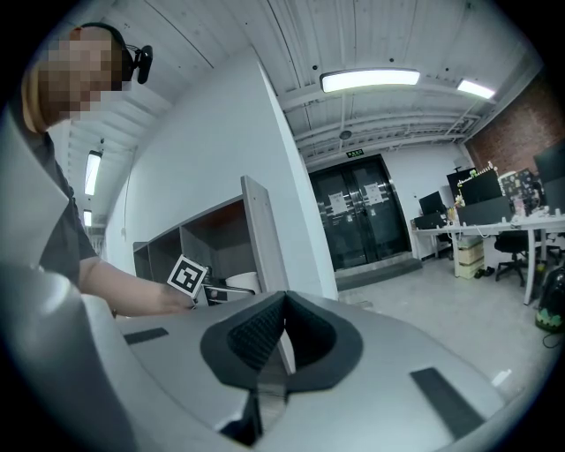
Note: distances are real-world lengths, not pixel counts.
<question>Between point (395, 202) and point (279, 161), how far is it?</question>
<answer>~123.4 inches</answer>
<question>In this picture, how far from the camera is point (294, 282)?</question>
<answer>~15.2 inches</answer>
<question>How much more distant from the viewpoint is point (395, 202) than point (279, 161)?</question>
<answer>~76.9 inches</answer>
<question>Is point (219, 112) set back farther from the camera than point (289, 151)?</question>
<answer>yes</answer>
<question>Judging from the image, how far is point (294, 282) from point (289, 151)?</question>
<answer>~17.9 inches</answer>
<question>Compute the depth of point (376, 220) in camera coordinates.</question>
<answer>~97.9 inches</answer>
